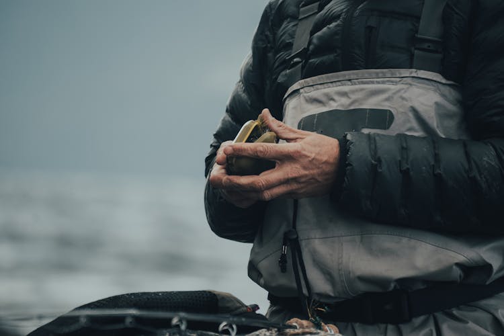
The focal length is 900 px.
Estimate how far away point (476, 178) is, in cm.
122.5
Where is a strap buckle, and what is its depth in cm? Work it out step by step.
Position in the image: (386, 307)
Endpoints: (361, 308), (409, 306)
Size in pixels = sqrt((409 - 361)**2 + (308 - 306)**2) = 48 px
Physical size ~ 6.8 cm
Distance from the camera = focal length * physical size / size in pixels = 900 * 6.8 / 48 = 127.5 cm
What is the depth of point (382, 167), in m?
1.244
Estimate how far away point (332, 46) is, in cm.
139.0
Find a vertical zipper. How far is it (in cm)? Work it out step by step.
Position in the image: (371, 41)
Endpoints: (369, 68), (372, 16)
Size in pixels = sqrt((372 - 369)**2 + (68 - 16)**2) = 52 px
Physical size ~ 7.8 cm
Distance from the camera = focal length * physical size / size in pixels = 900 * 7.8 / 52 = 135.0 cm
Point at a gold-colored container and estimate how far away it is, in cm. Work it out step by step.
Position in the image: (254, 137)
Endpoints: (242, 175), (262, 119)
Size in pixels = sqrt((262 - 242)**2 + (175 - 119)**2) = 59 px
Physical size ~ 8.5 cm
Distance from the camera = focal length * physical size / size in pixels = 900 * 8.5 / 59 = 129.7 cm
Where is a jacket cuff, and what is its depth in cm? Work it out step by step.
Position in the image: (340, 170)
Endpoints: (335, 201), (345, 136)
Size in pixels = sqrt((345 - 335)**2 + (201 - 136)**2) = 66 px
Physical size ~ 9.2 cm
Distance from the camera = focal length * physical size / size in pixels = 900 * 9.2 / 66 = 125.5 cm
